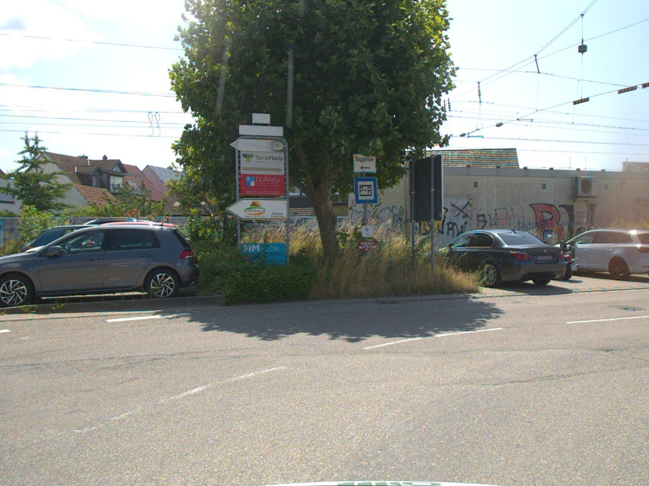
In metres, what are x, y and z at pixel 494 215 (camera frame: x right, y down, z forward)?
(6.29, -0.96, 24.05)

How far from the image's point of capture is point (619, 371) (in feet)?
23.7

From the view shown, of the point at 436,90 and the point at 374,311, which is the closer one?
the point at 374,311

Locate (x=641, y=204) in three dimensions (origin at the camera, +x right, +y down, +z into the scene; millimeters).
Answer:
(12968, -1507, 26217)

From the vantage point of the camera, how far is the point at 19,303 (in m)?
12.3

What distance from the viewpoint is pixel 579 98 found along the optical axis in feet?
91.0

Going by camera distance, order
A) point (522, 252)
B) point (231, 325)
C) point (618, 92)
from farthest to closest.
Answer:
1. point (618, 92)
2. point (522, 252)
3. point (231, 325)

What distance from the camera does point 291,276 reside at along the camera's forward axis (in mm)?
13661

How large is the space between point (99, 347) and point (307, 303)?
5.00 metres

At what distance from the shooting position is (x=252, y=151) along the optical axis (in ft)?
47.7

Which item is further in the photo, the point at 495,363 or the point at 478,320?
the point at 478,320

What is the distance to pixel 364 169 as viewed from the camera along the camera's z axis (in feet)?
49.8

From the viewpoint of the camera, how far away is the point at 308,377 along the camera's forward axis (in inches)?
280

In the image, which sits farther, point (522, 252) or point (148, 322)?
point (522, 252)

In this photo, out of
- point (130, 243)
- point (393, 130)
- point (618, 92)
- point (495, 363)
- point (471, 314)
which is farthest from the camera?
point (618, 92)

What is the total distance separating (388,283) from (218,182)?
4.84 meters

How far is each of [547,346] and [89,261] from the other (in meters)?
8.42

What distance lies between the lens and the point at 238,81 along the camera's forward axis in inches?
563

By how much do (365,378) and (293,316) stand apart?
454 cm

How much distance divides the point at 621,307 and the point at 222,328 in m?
7.82

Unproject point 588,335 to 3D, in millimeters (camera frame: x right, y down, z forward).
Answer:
(3969, 1330, 9679)

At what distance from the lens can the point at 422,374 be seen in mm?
7107

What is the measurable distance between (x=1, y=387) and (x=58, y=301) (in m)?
5.60
